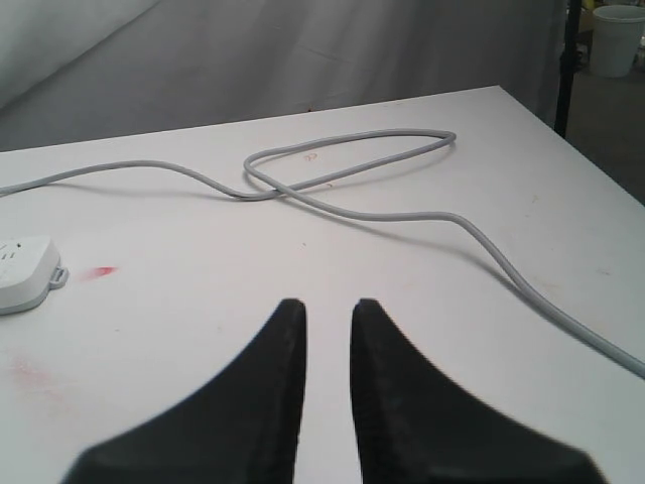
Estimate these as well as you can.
Q: Please compute the straight-line distance between point [45, 378] and the white bucket at [617, 39].
1: 113.4 inches
2: 24.6 inches
3: 243.8 inches
4: 52.8 inches
A: 1: 113.4 inches
Q: Looking at this photo, what's the depth of the white bucket at [617, 39]?
1: 97.6 inches
2: 148.3 inches
A: 1: 97.6 inches
Q: What is the distance between the camera and point [145, 289]?
1: 8.2 inches
2: 16.1 inches
A: 2: 16.1 inches
Q: How far does point [316, 317] lie from the point of view of this shot?
1: 14.4 inches
2: 8.1 inches
3: 25.3 inches
A: 1: 14.4 inches
